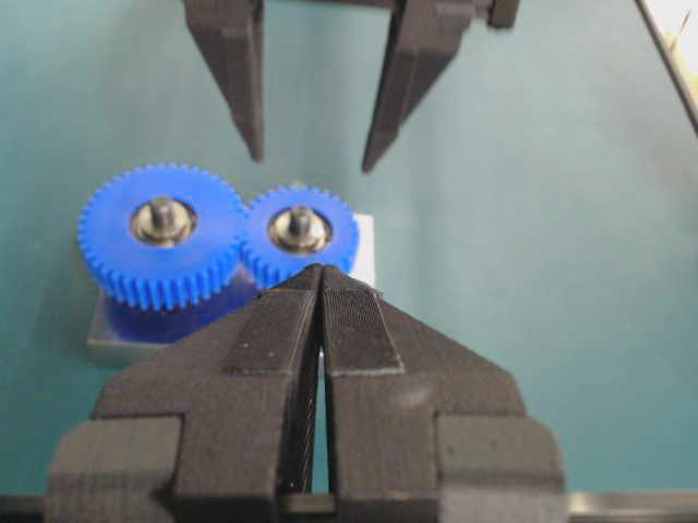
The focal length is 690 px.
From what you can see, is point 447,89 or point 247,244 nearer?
point 247,244

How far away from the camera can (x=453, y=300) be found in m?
0.40

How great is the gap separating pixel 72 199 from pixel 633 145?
1.280 feet

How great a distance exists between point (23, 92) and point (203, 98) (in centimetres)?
12.6

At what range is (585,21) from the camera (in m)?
0.61

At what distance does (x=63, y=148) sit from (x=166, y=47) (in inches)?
5.10

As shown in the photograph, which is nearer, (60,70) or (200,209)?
(200,209)

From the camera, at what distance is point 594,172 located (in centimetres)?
48.3

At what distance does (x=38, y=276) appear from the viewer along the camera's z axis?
1.274ft

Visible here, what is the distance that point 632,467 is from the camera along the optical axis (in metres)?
0.34

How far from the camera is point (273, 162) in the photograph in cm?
46.1

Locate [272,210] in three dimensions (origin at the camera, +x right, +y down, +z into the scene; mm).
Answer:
(-33, -23, 351)

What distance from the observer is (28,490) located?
1.027 feet

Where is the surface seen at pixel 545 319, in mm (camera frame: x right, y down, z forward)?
(120, 36, 398)

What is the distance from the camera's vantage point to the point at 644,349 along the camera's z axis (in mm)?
391

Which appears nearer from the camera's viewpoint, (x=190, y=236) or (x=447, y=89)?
(x=190, y=236)

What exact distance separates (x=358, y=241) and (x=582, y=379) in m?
0.15

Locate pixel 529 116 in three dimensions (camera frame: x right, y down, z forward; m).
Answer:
(0.144, -0.106, 0.519)

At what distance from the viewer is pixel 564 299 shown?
16.11 inches

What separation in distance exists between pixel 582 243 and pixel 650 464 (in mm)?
146

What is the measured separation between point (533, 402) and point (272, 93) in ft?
0.94
